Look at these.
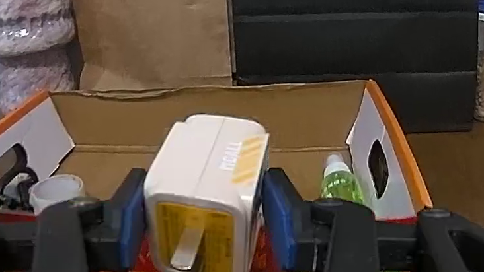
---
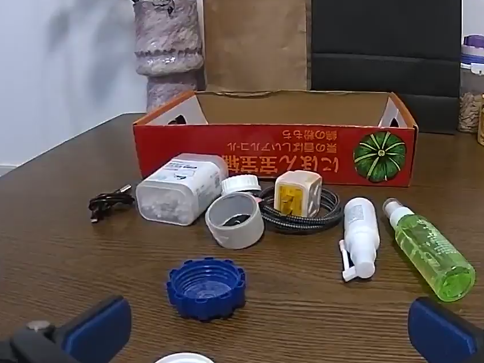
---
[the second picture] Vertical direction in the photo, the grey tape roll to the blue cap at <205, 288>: down.
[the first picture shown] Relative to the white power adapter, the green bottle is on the right in the image.
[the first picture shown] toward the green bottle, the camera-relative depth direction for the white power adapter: farther
